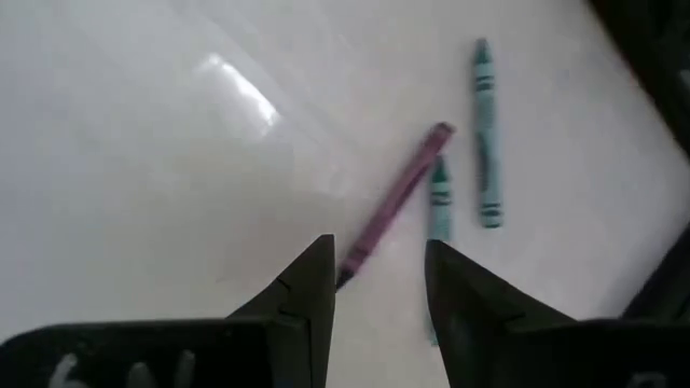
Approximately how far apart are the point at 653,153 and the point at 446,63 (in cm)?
15.0

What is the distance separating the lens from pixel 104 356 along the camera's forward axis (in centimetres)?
3.6

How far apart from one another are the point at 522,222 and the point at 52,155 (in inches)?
8.46

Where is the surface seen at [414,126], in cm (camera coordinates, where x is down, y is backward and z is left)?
(-3.4, -16.9, -3.2)

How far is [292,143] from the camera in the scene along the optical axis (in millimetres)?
154

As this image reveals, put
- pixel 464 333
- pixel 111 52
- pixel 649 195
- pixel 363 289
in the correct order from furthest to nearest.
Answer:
pixel 649 195
pixel 363 289
pixel 111 52
pixel 464 333

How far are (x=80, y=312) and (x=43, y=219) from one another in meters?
0.038

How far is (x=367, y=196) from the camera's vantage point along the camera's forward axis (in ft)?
0.539

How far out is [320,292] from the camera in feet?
0.244

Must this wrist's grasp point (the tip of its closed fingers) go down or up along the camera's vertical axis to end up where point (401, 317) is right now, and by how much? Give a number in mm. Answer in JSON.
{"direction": "down", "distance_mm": 41}

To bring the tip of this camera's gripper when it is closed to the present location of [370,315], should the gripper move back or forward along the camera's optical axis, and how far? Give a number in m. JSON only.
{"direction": "forward", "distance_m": 0.059}

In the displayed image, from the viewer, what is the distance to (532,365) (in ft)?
0.176

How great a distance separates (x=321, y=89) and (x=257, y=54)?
31 millimetres

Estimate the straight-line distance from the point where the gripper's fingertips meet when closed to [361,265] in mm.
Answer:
58

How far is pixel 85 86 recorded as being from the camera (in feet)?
0.432

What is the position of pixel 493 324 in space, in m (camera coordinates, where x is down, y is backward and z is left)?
(0.024, -0.064, -0.027)

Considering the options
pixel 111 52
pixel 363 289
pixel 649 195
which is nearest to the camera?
pixel 111 52

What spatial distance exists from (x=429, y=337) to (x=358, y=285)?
0.158 ft

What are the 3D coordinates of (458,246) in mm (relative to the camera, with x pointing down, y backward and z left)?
(25, -178, -56)

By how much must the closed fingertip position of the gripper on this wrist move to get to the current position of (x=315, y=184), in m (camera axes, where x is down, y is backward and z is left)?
(-0.024, -0.048, 0.026)

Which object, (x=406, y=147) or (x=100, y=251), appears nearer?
(x=100, y=251)

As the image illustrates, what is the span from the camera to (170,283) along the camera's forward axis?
0.143 metres

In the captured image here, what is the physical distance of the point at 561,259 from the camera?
0.197 metres

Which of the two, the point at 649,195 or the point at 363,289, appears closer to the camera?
the point at 363,289

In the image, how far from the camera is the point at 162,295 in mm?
143

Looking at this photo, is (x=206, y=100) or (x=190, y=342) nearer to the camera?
(x=190, y=342)

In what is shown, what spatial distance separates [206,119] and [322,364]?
10.7 cm
